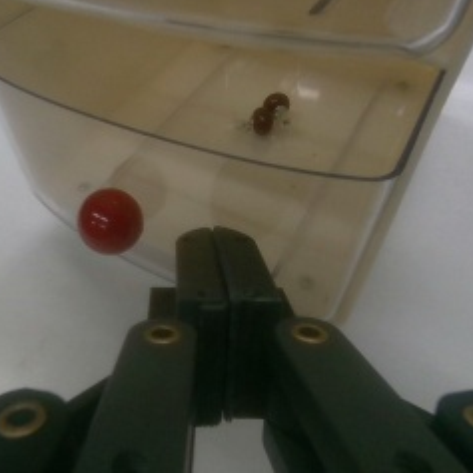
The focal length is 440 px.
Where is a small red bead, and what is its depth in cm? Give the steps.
Pixel: (110, 218)
Edges: (78, 220), (142, 220)
Size in pixels = 142 - 78 = 64 px
True size ≈ 1.6 cm
Depth = focal length · true size / size in pixels = 440 · 1.6 / 64 = 11.0 cm
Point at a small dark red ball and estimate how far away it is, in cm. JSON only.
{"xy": [262, 116], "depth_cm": 18.8}
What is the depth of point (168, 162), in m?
0.183
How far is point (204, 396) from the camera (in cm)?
7.7
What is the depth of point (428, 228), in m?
0.176
